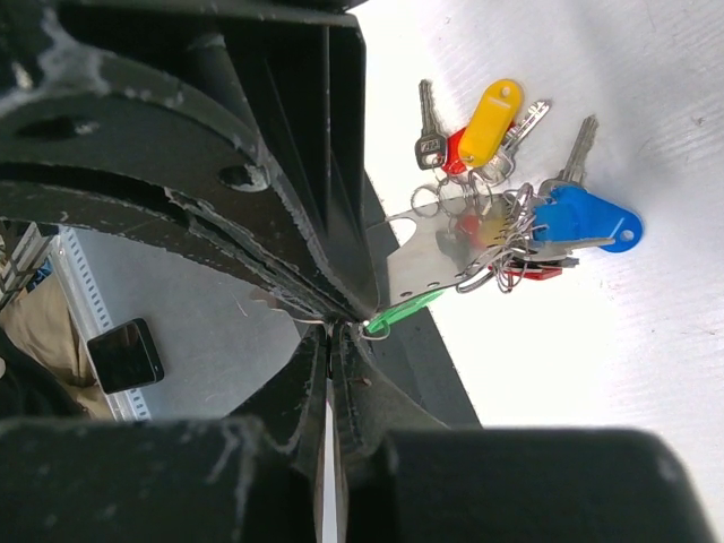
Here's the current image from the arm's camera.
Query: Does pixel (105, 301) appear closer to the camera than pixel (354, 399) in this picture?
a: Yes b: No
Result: b
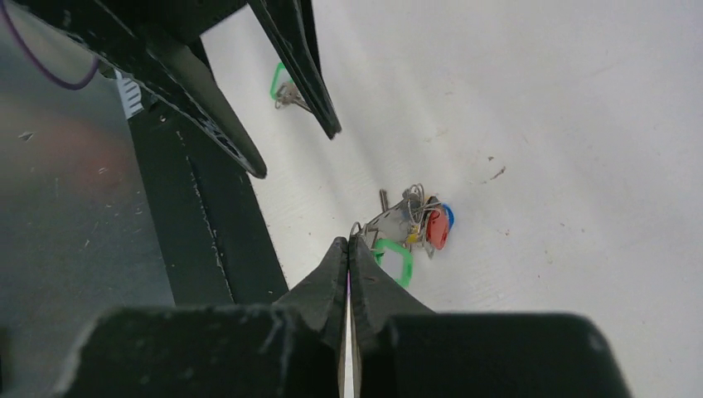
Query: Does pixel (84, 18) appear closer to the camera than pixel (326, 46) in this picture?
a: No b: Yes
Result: b
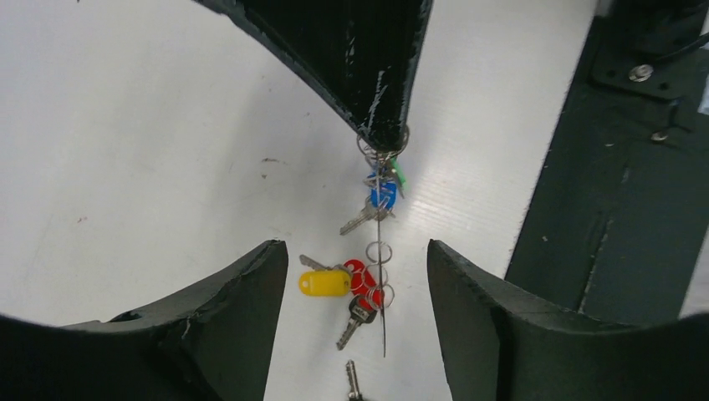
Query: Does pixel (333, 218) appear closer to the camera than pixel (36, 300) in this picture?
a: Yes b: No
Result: a
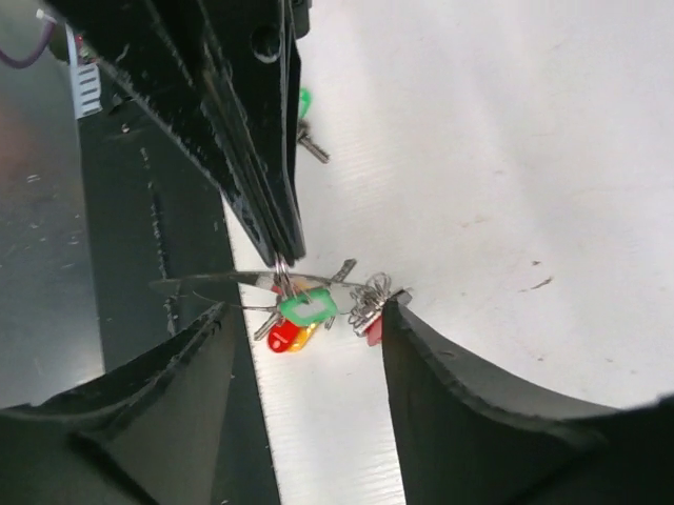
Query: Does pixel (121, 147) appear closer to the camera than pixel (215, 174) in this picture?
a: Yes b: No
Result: b
